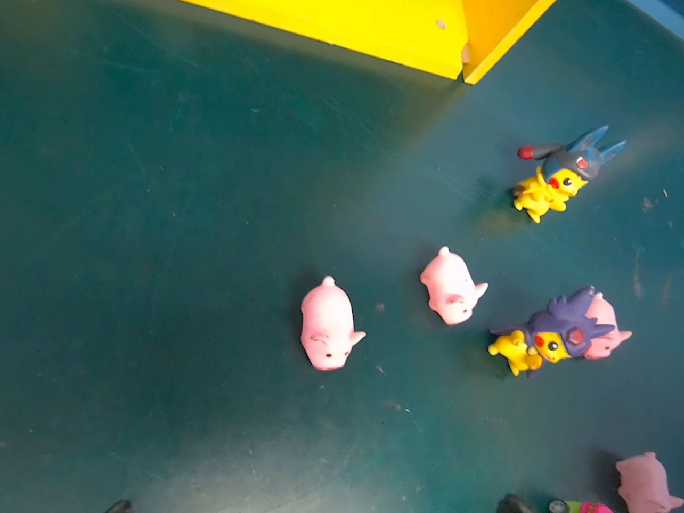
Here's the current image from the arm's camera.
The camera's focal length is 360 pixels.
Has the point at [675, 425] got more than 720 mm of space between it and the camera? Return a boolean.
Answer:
False
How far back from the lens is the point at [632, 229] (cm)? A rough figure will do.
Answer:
About 40 cm from the camera.
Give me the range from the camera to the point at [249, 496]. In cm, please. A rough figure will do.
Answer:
17 cm or so.
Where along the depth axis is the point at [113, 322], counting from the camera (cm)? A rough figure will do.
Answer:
Roughly 17 cm from the viewpoint.
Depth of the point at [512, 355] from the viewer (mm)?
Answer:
Approximately 260 mm.
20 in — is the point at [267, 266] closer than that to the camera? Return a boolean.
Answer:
True
